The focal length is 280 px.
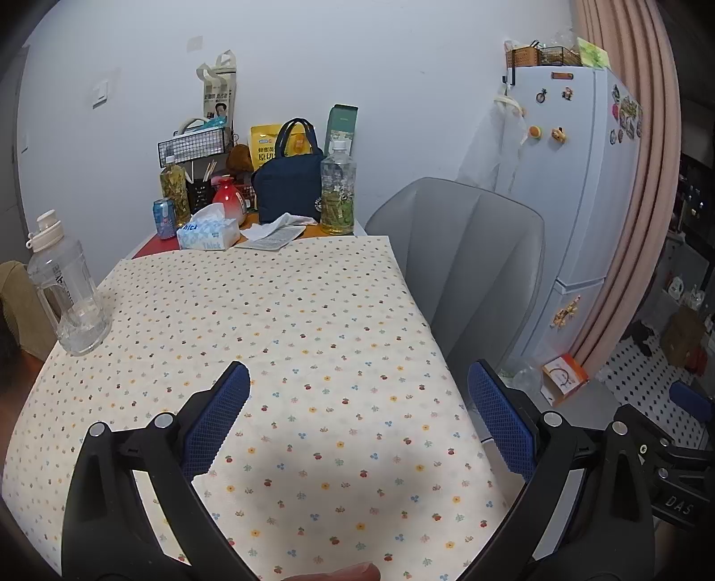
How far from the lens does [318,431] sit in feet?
0.816

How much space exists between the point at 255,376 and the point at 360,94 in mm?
1009

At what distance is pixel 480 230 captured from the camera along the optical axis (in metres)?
0.587

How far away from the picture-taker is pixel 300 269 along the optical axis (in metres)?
0.520

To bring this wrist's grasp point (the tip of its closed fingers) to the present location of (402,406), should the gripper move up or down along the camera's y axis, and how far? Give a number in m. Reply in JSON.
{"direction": "down", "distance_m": 0.097}

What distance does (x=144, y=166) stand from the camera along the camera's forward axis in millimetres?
775

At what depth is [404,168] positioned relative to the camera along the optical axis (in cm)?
105.0

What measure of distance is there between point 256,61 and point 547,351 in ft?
5.698

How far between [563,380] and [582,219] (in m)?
0.790

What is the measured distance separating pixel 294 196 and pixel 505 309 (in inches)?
22.72

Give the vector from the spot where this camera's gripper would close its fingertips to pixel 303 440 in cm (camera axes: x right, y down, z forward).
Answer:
(-5.3, 11.8, 10.7)

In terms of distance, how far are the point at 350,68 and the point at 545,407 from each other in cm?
169.8

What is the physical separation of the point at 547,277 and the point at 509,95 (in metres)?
0.821

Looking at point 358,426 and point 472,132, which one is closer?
point 358,426

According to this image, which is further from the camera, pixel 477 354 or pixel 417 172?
pixel 417 172

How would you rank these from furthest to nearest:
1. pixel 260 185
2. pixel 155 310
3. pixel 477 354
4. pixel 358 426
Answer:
pixel 260 185 → pixel 477 354 → pixel 155 310 → pixel 358 426

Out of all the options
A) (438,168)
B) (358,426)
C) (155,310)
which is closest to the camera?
(358,426)

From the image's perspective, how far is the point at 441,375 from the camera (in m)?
0.318

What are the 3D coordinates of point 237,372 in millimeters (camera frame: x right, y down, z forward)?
(-48, 34, 99)

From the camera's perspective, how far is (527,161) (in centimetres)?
89.9

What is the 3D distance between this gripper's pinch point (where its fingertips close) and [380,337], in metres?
0.248

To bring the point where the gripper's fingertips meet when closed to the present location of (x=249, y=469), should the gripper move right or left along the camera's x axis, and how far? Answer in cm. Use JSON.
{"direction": "left", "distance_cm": 10.1}

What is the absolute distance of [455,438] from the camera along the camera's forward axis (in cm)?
24.2

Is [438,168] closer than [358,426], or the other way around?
[358,426]

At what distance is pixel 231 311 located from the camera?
0.398m

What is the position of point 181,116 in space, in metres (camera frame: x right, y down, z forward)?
(-0.653, -0.628, 0.719)

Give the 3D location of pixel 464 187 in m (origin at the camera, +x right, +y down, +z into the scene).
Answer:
(0.279, -0.255, 0.645)
